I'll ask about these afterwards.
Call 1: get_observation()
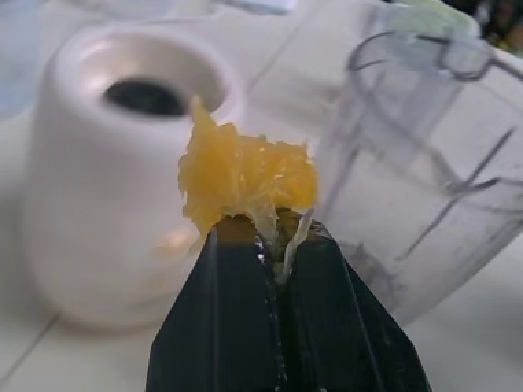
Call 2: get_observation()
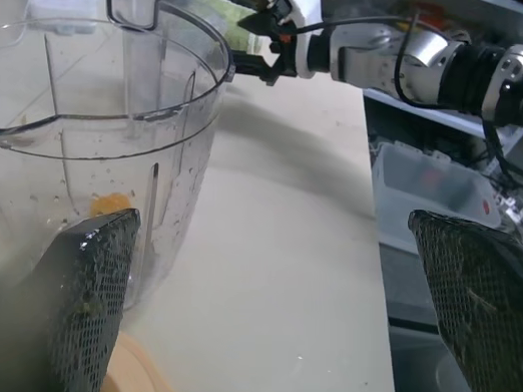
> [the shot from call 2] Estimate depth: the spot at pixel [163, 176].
approximately 17.1 centimeters
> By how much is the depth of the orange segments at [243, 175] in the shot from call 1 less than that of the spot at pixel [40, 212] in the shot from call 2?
7.0 centimeters
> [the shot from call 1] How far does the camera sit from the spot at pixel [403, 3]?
approximately 74.1 centimeters
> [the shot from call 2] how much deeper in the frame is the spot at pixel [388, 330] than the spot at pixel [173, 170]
approximately 14.1 centimeters
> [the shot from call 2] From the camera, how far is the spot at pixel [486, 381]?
approximately 7.3 centimeters
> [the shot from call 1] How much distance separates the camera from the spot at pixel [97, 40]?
approximately 29.9 centimeters
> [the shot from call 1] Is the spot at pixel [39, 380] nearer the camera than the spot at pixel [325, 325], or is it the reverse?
the spot at pixel [325, 325]
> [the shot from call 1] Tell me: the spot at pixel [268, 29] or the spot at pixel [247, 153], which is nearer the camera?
the spot at pixel [247, 153]
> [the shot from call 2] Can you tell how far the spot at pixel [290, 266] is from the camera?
approximately 33.4 centimeters
